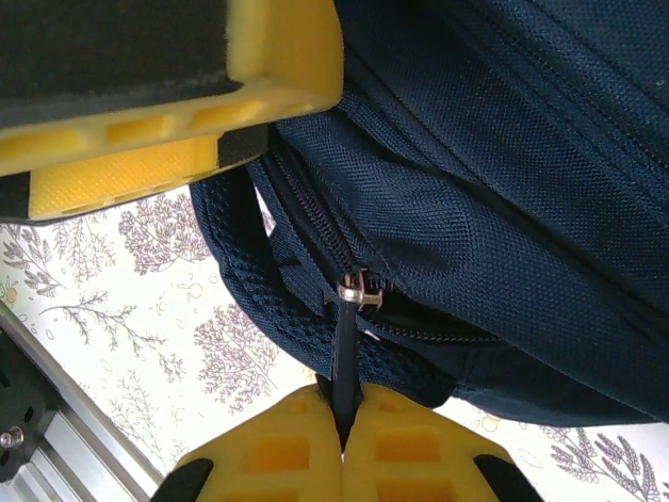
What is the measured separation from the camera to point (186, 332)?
24.7cm

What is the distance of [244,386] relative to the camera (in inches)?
9.04

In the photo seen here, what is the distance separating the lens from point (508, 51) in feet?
0.281

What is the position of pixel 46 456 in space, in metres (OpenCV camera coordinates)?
(-0.193, 0.138, 0.277)

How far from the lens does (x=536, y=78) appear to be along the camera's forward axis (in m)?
0.083

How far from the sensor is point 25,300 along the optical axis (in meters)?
0.299

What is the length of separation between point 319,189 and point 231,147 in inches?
1.04

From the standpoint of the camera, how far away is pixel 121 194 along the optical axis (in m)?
0.104

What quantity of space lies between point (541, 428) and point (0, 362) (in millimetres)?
338

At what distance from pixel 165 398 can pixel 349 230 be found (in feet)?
0.649

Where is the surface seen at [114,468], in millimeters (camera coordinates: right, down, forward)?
(-136, 134, 255)

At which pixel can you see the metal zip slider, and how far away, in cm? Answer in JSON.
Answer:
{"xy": [357, 290], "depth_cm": 9.6}

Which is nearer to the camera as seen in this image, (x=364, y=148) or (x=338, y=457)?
(x=338, y=457)

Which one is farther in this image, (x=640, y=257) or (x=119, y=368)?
(x=119, y=368)

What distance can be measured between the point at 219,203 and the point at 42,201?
51 mm

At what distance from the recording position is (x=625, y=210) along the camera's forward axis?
0.082m

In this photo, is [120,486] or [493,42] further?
[120,486]

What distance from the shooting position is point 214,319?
241 mm
